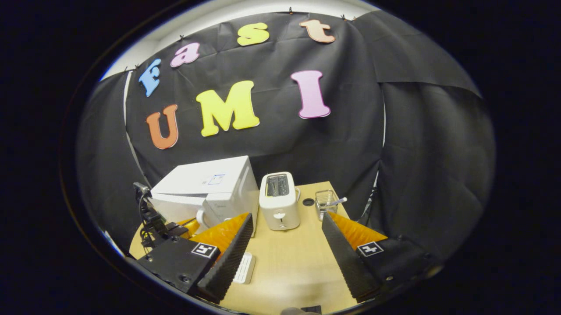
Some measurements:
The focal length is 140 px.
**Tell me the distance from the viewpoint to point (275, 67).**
It's 62.0 centimeters away.

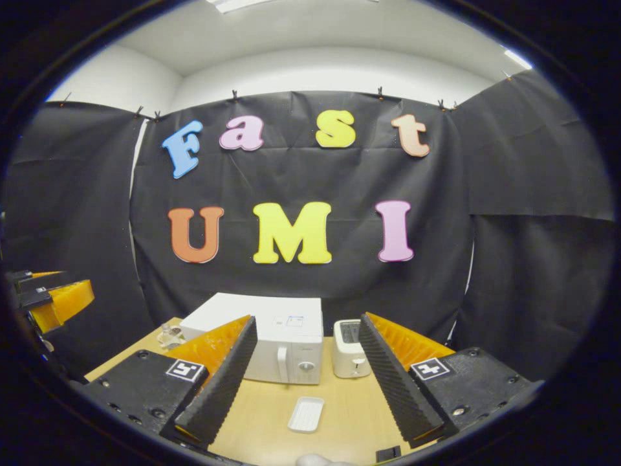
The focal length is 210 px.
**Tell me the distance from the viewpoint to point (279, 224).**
It's 95.4 centimeters away.

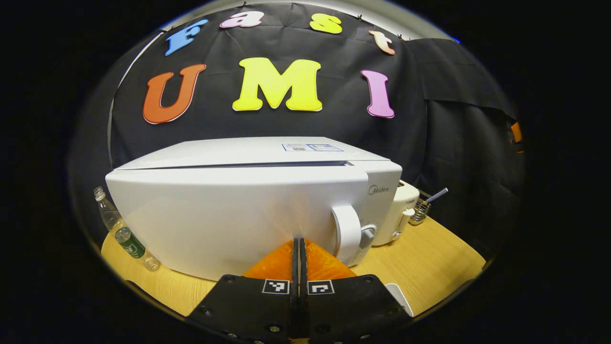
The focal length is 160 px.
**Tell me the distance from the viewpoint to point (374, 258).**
It's 26.0 centimeters away.

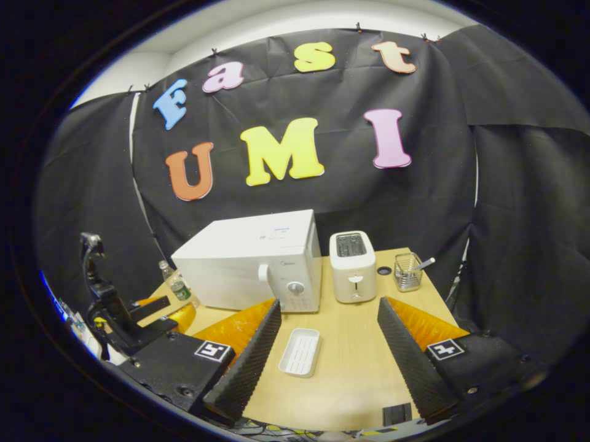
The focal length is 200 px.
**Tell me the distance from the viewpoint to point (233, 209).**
It's 95.6 centimeters away.

